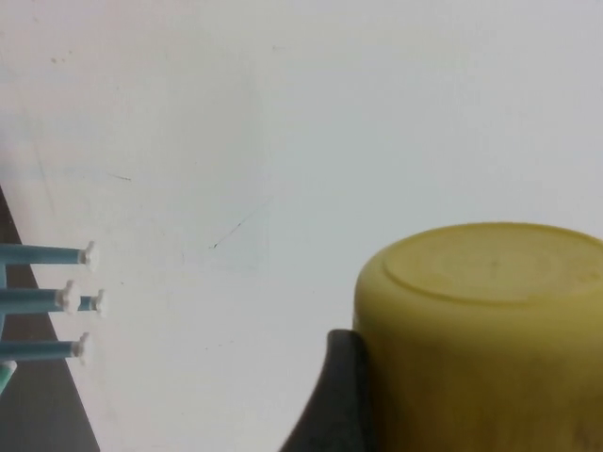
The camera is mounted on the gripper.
(1) am i right that the surface at (303, 421) is further from camera than the surface at (332, 347)
Answer yes or no.
Solution: no
(2) Distance of the surface at (357, 347) from the lens? Round it. Reply in plain English.
Solution: The surface at (357, 347) lies at roughly 10 centimetres from the camera.
(3) What is the distance between the camera and the surface at (362, 382)? Round it. Reply in plain English.
Solution: The distance between the lens and the surface at (362, 382) is 9 centimetres.
(4) Say the depth of the surface at (328, 426). Round it. Reply in plain English.
Solution: Along the camera's viewing axis, the surface at (328, 426) is 8 centimetres out.
(5) How far are the surface at (328, 426) and the surface at (357, 347) from each other? Round it. Reply in plain English.
Solution: Straight-line distance, the surface at (328, 426) to the surface at (357, 347): 3 centimetres.
